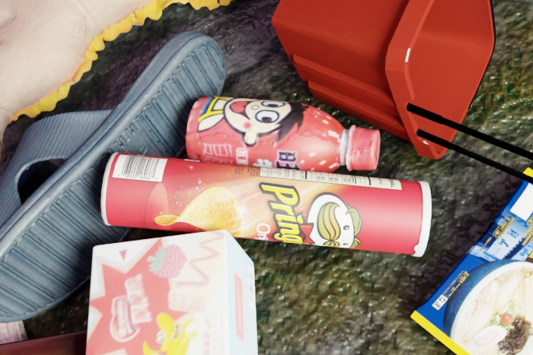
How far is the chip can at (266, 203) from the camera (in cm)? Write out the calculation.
Opposite edges: (102, 187), (430, 220)
Actual size across the line of sight ≈ 22.5 cm
Size in the image = √((430 - 102)² + (220 - 187)²) = 330 px
Focal length ≈ 720 px
Distance from the camera = focal length × actual size / size in the image = 720 × 22.5 / 330 = 49.1 cm
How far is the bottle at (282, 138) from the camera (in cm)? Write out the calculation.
Opposite edges: (186, 126), (380, 143)
Actual size across the line of sight ≈ 14.4 cm
Size in the image = √((380 - 186)² + (143 - 126)²) = 195 px
Distance from the camera = focal length × actual size / size in the image = 720 × 14.4 / 195 = 53.2 cm
